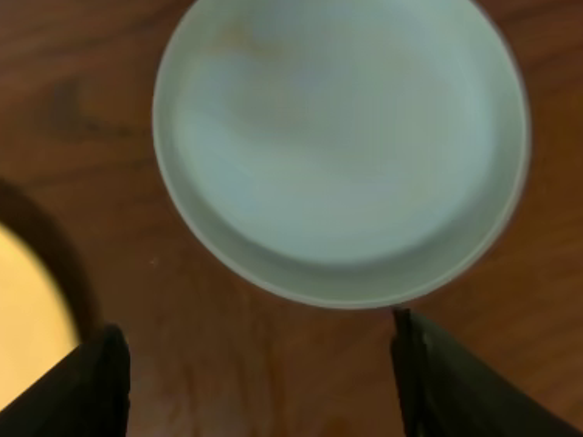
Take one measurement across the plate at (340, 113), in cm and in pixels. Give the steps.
Real span ≈ 19.6 cm
Opposite edges: (154, 125), (527, 125)
Span in pixels = 527 - 154 = 373 px
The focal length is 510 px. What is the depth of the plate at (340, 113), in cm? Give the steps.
Depth = focal length * real span / span in pixels = 510 * 19.6 / 373 = 26.8 cm
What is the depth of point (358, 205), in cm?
26.1
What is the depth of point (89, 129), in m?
0.26
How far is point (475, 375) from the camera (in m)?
0.07
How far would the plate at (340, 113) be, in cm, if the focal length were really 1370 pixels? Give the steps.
Depth = focal length * real span / span in pixels = 1370 * 19.6 / 373 = 72.0 cm
